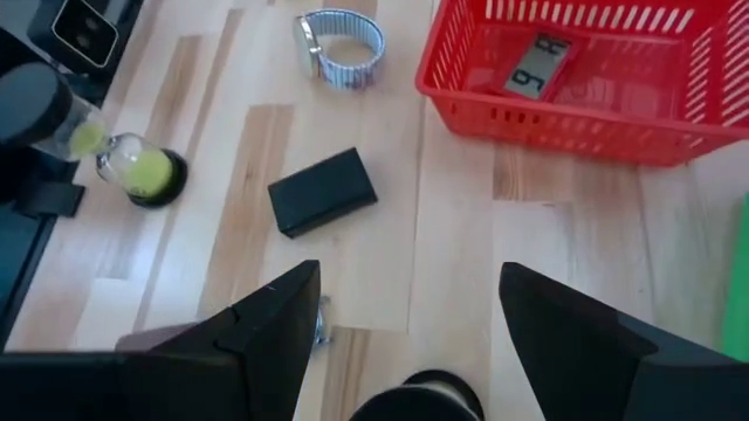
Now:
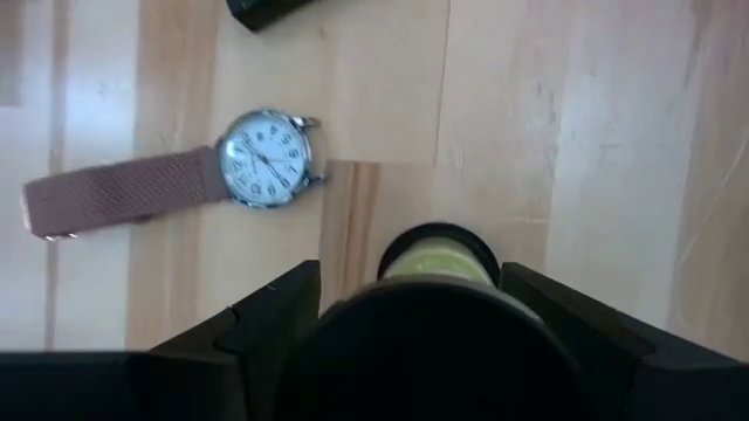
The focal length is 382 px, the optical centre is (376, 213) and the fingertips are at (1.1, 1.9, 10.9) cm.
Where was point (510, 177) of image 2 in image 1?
[462, 328]
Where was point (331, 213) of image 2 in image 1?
[333, 370]
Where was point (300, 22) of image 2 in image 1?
[322, 233]
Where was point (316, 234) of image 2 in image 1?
[321, 387]
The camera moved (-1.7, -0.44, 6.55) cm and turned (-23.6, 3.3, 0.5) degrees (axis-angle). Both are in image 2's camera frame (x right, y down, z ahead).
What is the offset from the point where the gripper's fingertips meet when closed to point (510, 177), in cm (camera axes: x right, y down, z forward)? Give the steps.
Same point in image 1: (462, 328)
Lens distortion: small
With the camera's turn undone = (462, 328) rotated by (23.6, -3.3, -0.5) degrees = (437, 166)
Parallax in x = 437 - 510 = -73 px
Pixels from centre = 437 - 376 = 61 px
Depth = (focal length * move right - pixels from centre * move ahead) / parallax = (382 * (-1.7) - 61 * 6.55) / (-73) = (-649.4 - 399.55) / (-73) = -1048.95 / (-73) = 14.4 cm
Right of the camera = (x - centre x) * depth / focal length = (510 - 376) * 14.4 / 382 = 5.1 cm
Down from the camera = (y - centre y) * depth / focal length = (177 - 213) * 14.4 / 382 = -1.4 cm
Offset = (right, down, depth) - fingertips = (5.1, -1.4, 14.4) - (1.1, 1.9, 10.9) = (4.0, -3.3, 3.5) cm
Between the fingers? no
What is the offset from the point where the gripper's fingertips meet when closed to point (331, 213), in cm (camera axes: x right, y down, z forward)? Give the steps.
Same point in image 1: (333, 370)
Lens distortion: small
With the camera's turn undone = (333, 370) rotated by (23.6, -3.3, -0.5) degrees = (315, 206)
Parallax in x = 315 - 331 = -16 px
Pixels from centre = 315 - 376 = -61 px
Depth = (focal length * move right - pixels from centre * move ahead) / parallax = (382 * (-1.7) - (-61) * 6.55) / (-16) = (-649.4 - (-399.55)) / (-16) = -249.85 / (-16) = 15.6 cm
Right of the camera = (x - centre x) * depth / focal length = (331 - 376) * 15.6 / 382 = -1.8 cm
Down from the camera = (y - centre y) * depth / focal length = (213 - 213) * 15.6 / 382 = 0.0 cm
Offset = (right, down, depth) - fingertips = (-1.8, 0.0, 15.6) - (1.1, 1.9, 10.9) = (-2.9, -1.9, 4.7) cm
Between the fingers? no
